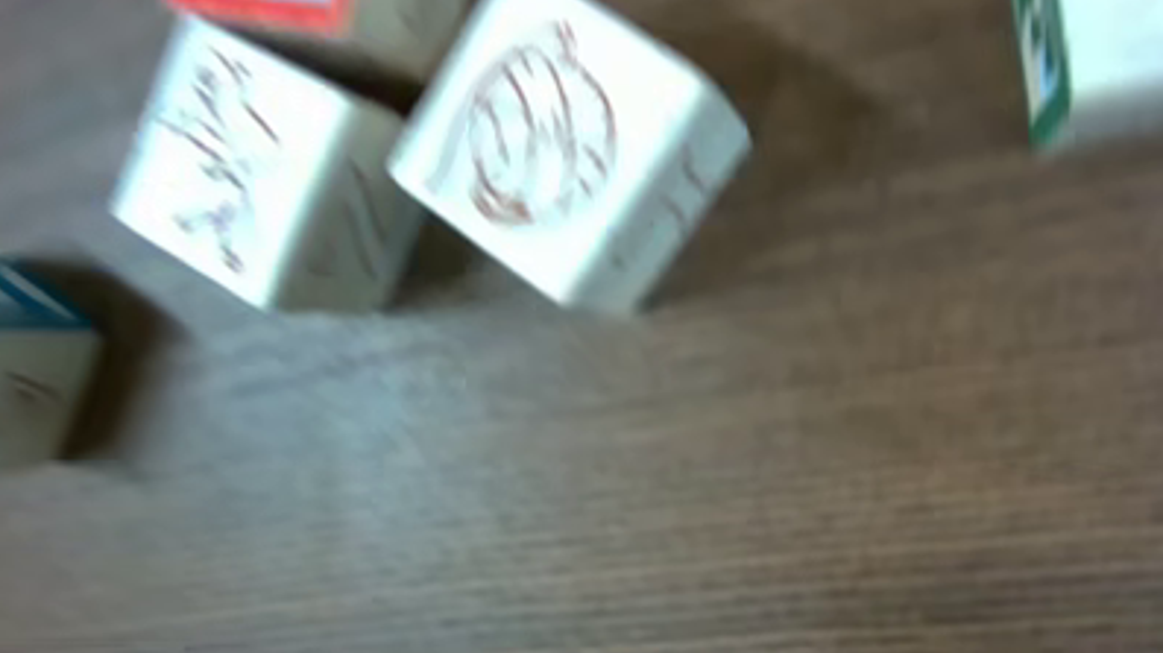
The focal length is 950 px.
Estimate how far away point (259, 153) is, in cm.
12.4
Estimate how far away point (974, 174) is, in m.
0.121
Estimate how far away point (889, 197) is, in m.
0.125
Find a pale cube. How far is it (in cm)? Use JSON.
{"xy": [575, 136], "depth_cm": 10.9}
